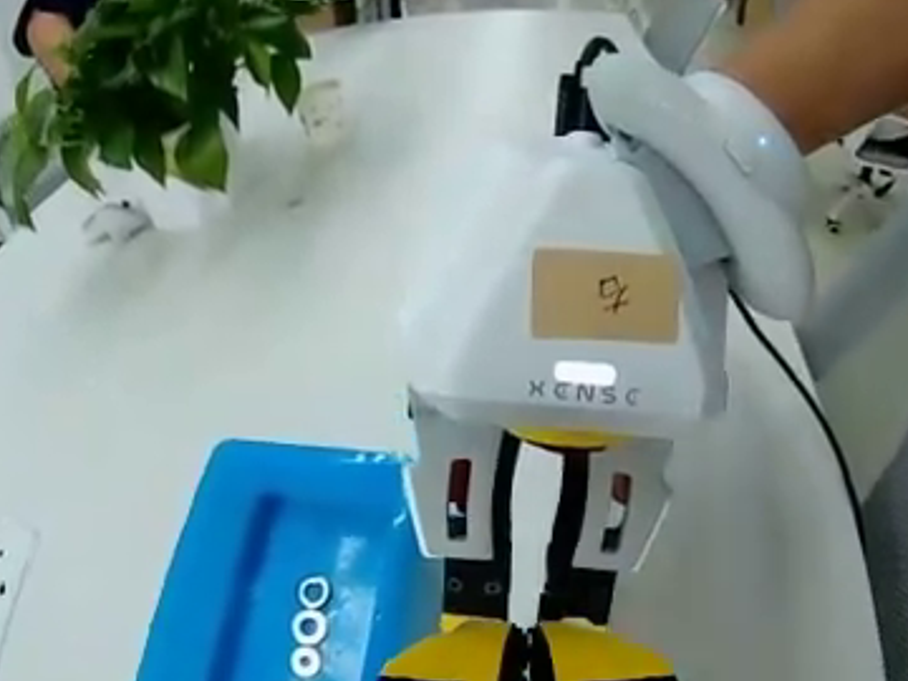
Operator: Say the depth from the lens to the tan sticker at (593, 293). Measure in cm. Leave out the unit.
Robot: 8.8
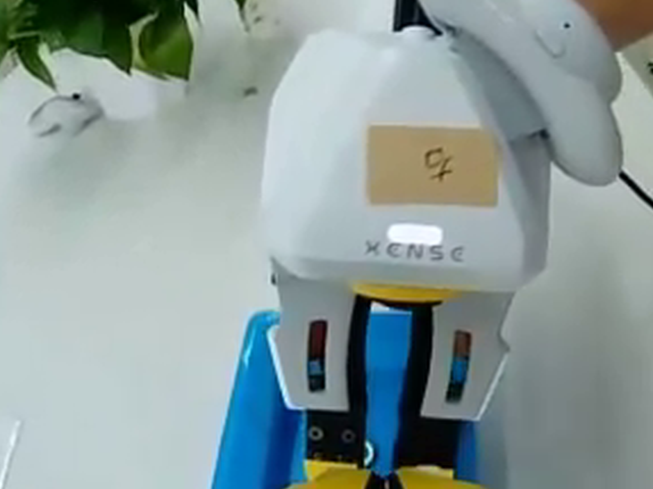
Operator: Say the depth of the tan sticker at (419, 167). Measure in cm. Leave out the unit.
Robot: 9.2
